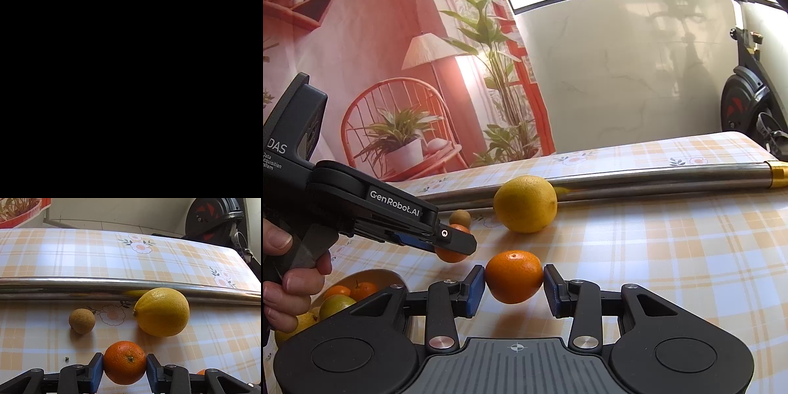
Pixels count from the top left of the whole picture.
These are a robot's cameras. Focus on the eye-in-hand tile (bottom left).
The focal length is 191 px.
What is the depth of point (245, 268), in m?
0.412
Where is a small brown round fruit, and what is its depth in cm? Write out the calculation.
Position in the image: (82, 321)
Endpoints: (70, 314), (94, 326)
Size in the image = √((94 − 70)² + (326 − 314)²) = 27 px
Actual size ≈ 2.8 cm
Depth = focal length × actual size ÷ size in the image = 191 × 2.8 ÷ 27 = 19.8 cm
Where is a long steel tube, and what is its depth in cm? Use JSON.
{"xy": [51, 287], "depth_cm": 20.3}
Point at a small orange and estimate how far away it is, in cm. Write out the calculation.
Position in the image: (125, 362)
Endpoints: (124, 340), (124, 385)
Size in the image = 385 − 340 = 45 px
Actual size ≈ 3.3 cm
Depth = focal length × actual size ÷ size in the image = 191 × 3.3 ÷ 45 = 14.0 cm
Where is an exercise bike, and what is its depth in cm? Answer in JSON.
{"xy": [219, 214], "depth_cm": 91.1}
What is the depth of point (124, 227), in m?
1.294
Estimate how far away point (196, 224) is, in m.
1.102
